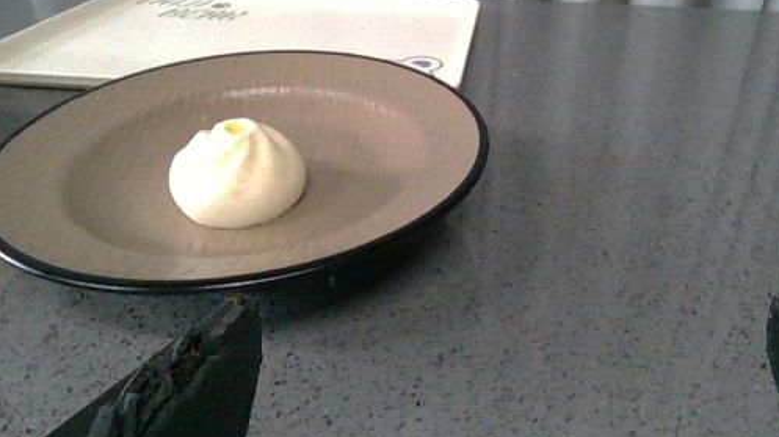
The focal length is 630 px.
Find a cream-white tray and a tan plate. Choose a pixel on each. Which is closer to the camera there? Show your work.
Cream-white tray: at (155, 22), depth ≈ 60.9 cm
Tan plate: at (71, 202), depth ≈ 26.3 cm
Comparison: 26.3 < 60.9
Answer: tan plate
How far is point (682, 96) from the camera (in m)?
0.471
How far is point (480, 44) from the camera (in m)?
0.567
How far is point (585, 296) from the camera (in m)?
0.272
